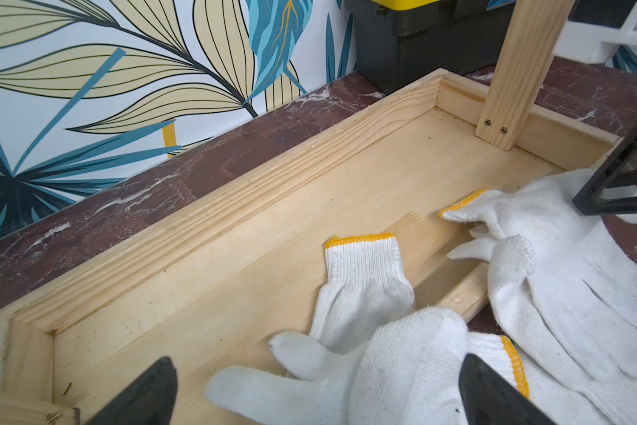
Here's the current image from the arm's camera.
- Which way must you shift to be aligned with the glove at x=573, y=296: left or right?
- Right
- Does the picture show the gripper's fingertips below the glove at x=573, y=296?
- Yes
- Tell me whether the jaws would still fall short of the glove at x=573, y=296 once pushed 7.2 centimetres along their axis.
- Yes
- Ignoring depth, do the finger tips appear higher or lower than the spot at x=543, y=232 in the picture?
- Lower
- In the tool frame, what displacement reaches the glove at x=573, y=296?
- Right 20.8 centimetres; down 7.9 centimetres; forward 11.2 centimetres
